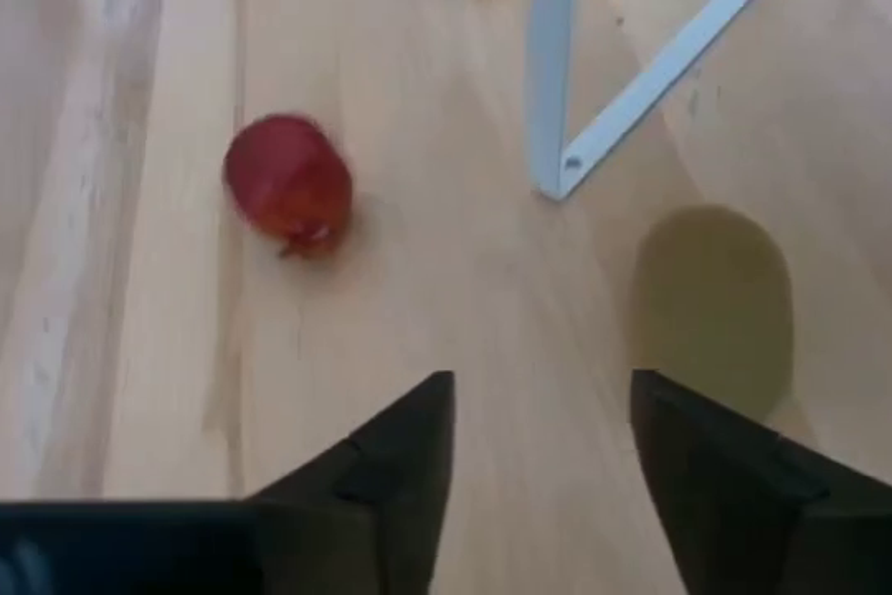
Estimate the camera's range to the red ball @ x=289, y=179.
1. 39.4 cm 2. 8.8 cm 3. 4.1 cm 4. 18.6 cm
4.

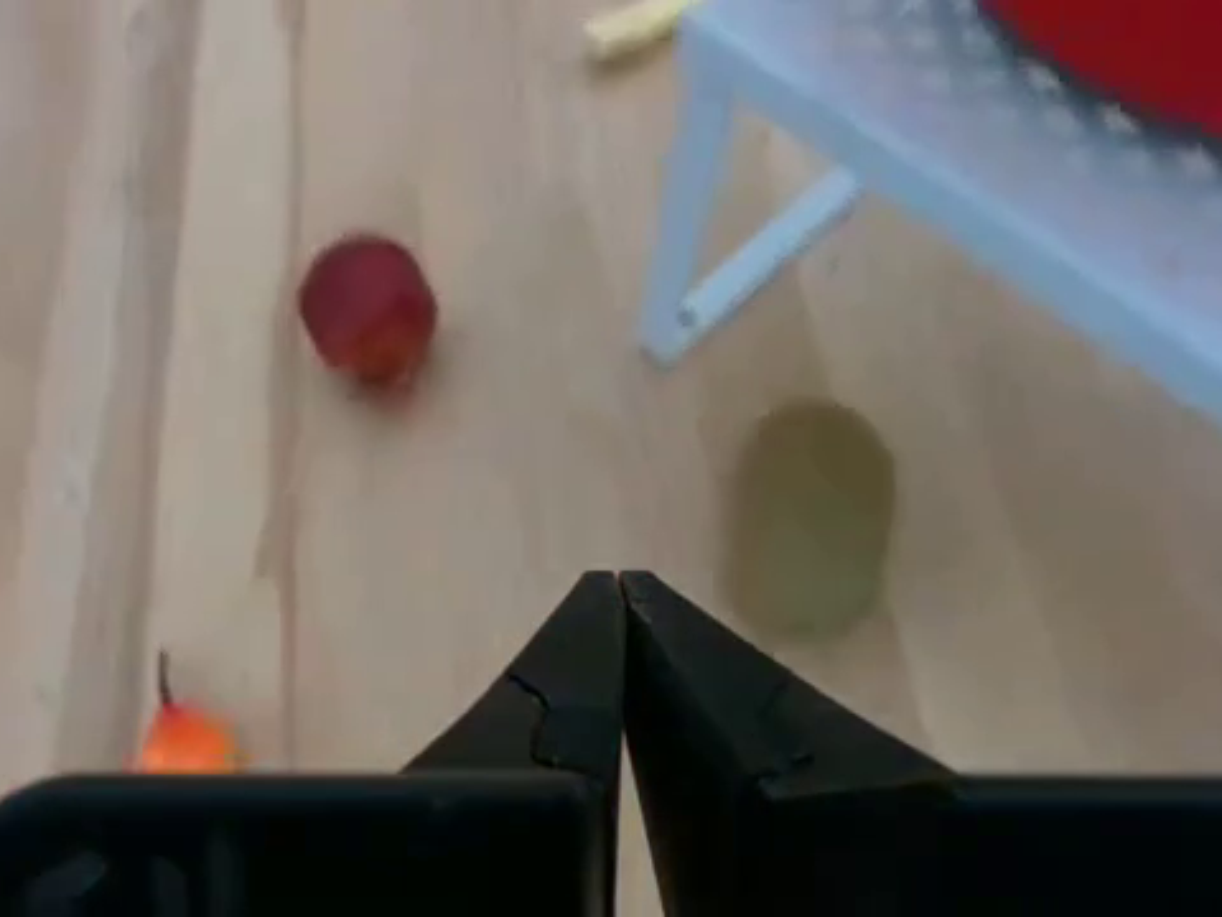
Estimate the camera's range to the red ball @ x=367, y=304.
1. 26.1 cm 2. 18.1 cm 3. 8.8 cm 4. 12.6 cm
1.

